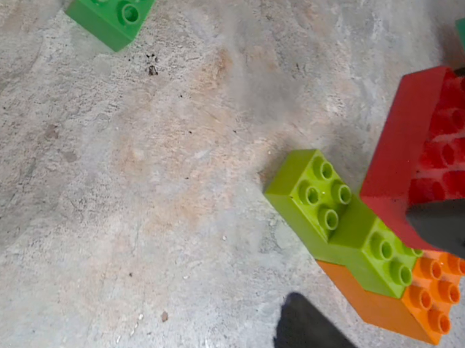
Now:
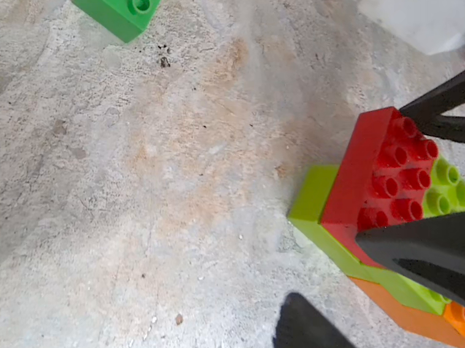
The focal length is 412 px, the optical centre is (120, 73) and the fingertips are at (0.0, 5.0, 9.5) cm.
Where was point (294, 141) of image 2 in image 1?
[276, 147]
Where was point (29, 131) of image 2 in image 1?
[22, 135]
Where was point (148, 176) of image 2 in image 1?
[136, 179]
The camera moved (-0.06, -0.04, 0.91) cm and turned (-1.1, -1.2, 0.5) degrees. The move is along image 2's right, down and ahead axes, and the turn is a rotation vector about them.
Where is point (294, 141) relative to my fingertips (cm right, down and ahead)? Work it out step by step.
Match in image 1: (276, 147)
Lens distortion: small
With the camera's turn undone = (276, 147) rotated by (1.1, 1.2, -0.5) degrees = (286, 138)
Parallax in x = 286 - 294 = -8 px, too small to triangulate
Depth by eye ≈ 21.3 cm
Right of the camera ≈ 9.1 cm
Down from the camera ≈ 3.3 cm
From the fingertips = (right, down, depth) - fingertips = (9.1, 3.3, 21.3) - (0.0, 5.0, 9.5) = (9.1, -1.7, 11.8) cm
Is that point where the fingertips would close? no
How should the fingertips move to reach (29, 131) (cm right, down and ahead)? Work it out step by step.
Match in image 1: (22, 135)
Lens distortion: small
With the camera's turn undone = (22, 135) rotated by (1.1, 1.2, -0.5) degrees = (32, 127)
Parallax in y = 127 - 131 = -4 px, too small to triangulate
Depth by eye ≈ 16.5 cm
Right of the camera = (x - centre x) * depth / focal length = (29 - 120) * 16.5 / 412 = -3.6 cm
Down from the camera = (y - centre y) * depth / focal length = (131 - 73) * 16.5 / 412 = 2.3 cm
From the fingertips = (right, down, depth) - fingertips = (-3.6, 2.3, 16.5) - (0.0, 5.0, 9.5) = (-3.6, -2.7, 7.0) cm
Is that point where the fingertips would close? no
